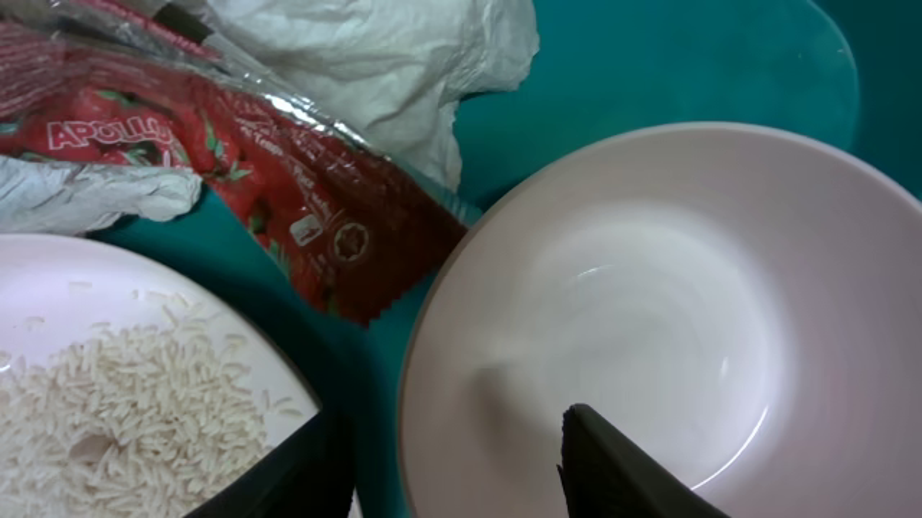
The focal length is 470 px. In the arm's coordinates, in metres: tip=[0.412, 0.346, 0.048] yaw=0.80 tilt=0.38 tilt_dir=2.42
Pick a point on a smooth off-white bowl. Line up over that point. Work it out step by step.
Smooth off-white bowl: at (680, 288)
Spot straight below the gripper: (457, 402)
Gap right in the image ≈ 0.060 m
Gap up in the image ≈ 0.025 m
Image right, in the arm's axes = (cos(yaw), sin(yaw)) = (cos(0.80), sin(0.80)) = (0.697, 0.717)
Image up, in the arm's axes = (-sin(yaw), cos(yaw)) = (-0.717, 0.697)
Move = gap right × image right + gap up × image up = 0.060 × (0.697, 0.717) + 0.025 × (-0.717, 0.697) = (0.024, 0.060) m
New position = tip + move = (0.412, 0.346) + (0.024, 0.060) = (0.436, 0.406) m
Length of the move = √(0.024² + 0.060²) = 0.065 m
Lined up before the move (within 0.02 m)? 0.065 ≥ 0.02, so no
